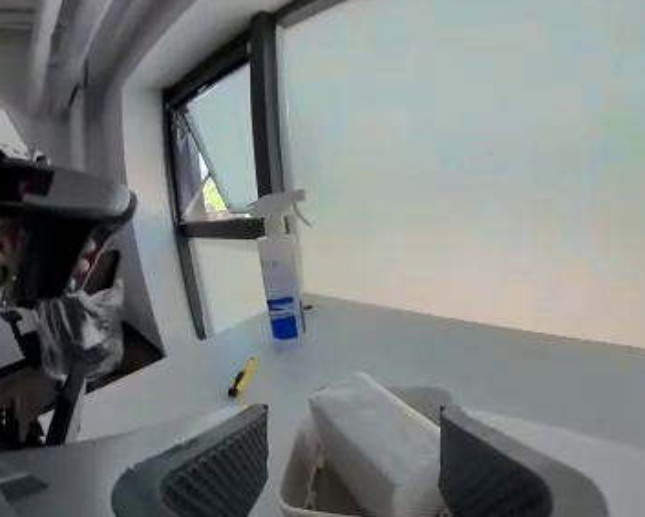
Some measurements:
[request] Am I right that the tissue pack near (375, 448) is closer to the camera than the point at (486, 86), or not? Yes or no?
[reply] yes
